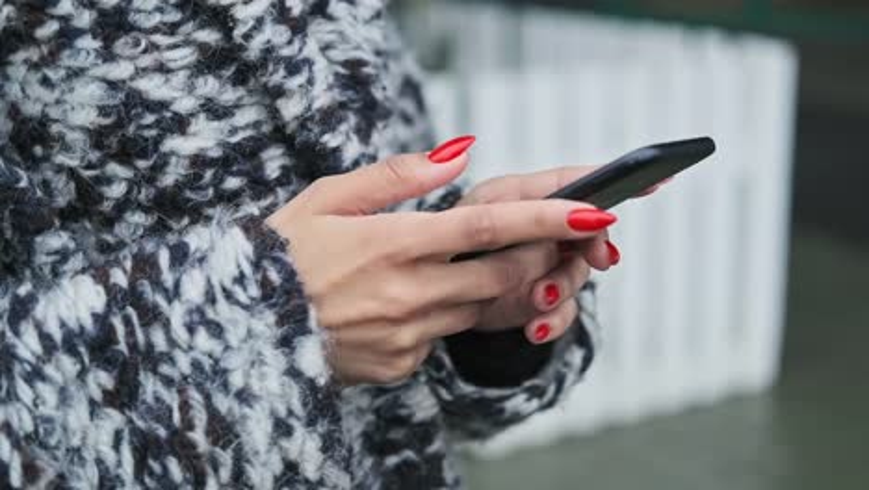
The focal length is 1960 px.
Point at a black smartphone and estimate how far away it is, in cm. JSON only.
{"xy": [630, 175], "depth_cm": 88.7}
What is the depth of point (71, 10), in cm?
91.4
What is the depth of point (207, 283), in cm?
89.1
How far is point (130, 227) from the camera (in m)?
0.951
